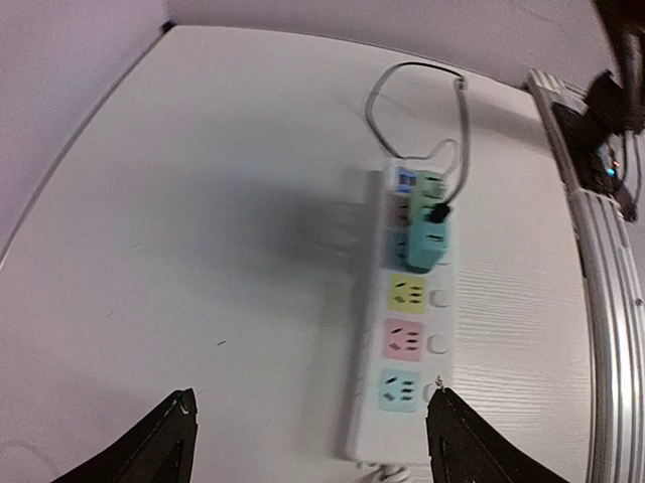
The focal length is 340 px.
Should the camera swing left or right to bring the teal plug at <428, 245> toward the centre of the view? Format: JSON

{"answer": "right"}

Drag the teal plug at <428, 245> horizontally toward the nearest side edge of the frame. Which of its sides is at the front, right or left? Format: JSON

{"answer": "right"}

